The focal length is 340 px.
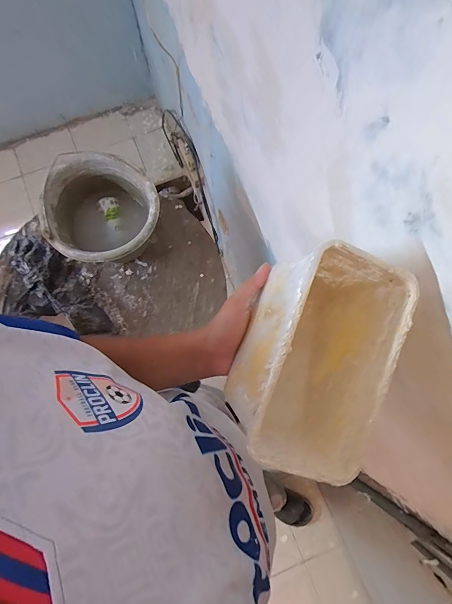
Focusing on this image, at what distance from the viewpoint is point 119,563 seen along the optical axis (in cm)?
18.9

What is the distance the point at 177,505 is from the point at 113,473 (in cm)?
5.7

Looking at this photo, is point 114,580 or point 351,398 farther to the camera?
point 351,398

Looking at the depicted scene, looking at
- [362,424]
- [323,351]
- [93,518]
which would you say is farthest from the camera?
[323,351]

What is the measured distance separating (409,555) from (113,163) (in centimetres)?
160.1

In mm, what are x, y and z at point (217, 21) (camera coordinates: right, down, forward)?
(-16, -488, 600)

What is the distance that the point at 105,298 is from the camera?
867 mm

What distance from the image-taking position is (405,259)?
0.351m

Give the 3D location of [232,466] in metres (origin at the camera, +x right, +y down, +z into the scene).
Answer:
(0.007, 0.172, 0.359)

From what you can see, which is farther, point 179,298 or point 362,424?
point 179,298

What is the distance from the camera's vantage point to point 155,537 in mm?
214

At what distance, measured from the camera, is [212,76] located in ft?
2.468

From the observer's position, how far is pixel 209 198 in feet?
4.541

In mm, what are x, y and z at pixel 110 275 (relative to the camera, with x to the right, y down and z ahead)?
(-295, -67, 876)

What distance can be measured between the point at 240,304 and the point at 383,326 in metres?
0.152

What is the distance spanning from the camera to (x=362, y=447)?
1.018ft

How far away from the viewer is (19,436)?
0.206 meters

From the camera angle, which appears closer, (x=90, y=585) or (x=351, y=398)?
(x=90, y=585)

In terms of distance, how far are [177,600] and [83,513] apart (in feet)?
0.251

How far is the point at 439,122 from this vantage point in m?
0.255

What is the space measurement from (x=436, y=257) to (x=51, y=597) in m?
0.357

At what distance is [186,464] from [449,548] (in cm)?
47.8

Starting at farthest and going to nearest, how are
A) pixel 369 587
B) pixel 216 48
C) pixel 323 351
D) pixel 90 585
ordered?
1. pixel 369 587
2. pixel 216 48
3. pixel 323 351
4. pixel 90 585
